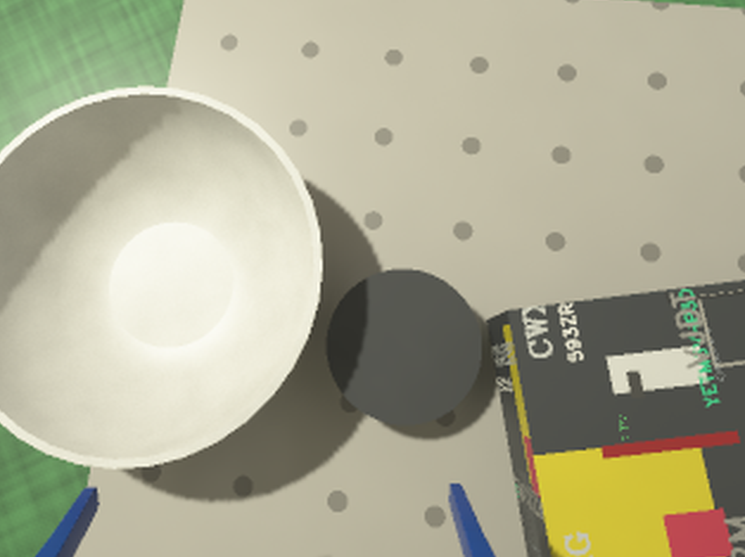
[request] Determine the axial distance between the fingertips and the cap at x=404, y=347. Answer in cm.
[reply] approximately 8.6 cm
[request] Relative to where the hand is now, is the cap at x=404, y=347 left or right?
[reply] right
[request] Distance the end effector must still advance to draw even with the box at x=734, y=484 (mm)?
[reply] approximately 37 mm
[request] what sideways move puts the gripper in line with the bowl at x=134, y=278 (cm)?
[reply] 6.9 cm to the left
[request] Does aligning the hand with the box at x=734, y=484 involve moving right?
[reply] yes
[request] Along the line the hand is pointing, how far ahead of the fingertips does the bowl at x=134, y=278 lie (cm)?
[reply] approximately 12.2 cm
